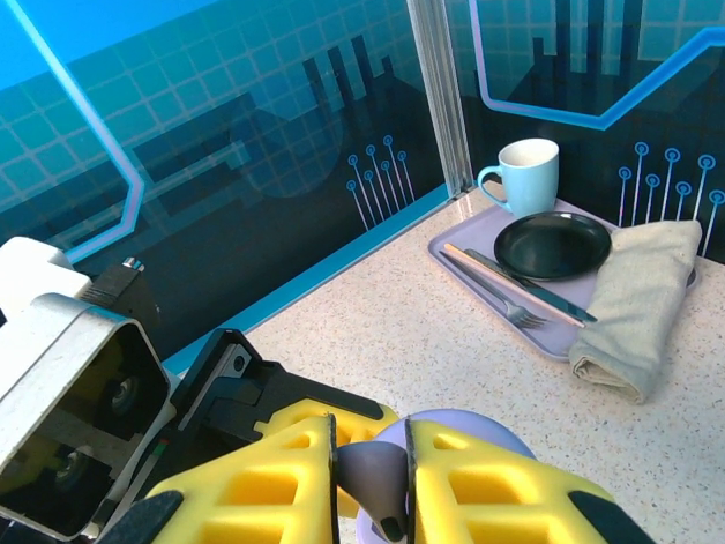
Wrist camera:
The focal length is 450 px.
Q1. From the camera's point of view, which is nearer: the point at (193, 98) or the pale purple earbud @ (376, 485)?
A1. The pale purple earbud @ (376, 485)

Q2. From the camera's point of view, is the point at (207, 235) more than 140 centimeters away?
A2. Nope

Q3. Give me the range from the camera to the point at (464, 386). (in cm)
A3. 51.1 centimeters

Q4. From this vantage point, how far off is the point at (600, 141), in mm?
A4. 595 millimeters

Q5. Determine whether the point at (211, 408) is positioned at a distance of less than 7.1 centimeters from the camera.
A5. Nope

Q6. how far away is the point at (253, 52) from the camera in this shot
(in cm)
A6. 61.5 centimeters

